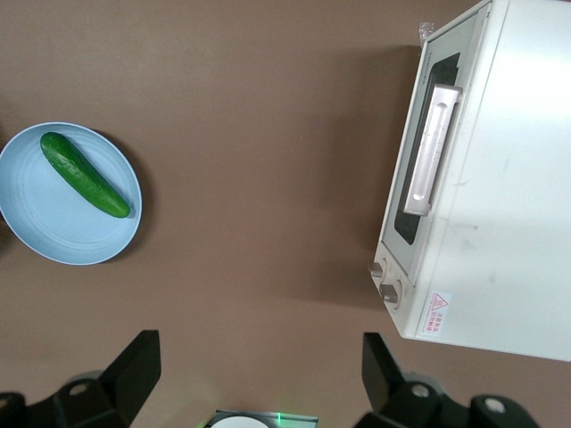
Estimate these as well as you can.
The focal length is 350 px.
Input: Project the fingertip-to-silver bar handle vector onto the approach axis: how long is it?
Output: ~0.212 meters
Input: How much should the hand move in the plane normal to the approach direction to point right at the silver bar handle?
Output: Right 0.154 meters, up 0.096 meters
